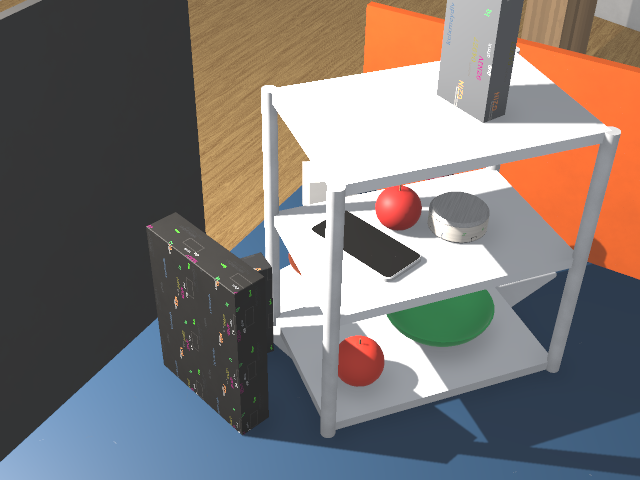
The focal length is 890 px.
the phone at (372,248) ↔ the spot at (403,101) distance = 0.2 metres
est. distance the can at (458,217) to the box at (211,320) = 0.4 metres
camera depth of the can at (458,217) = 1.2 metres
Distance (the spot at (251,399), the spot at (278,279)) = 0.2 metres
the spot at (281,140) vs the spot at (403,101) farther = the spot at (281,140)
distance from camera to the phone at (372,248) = 1.2 metres
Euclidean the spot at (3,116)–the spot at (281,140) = 2.1 metres
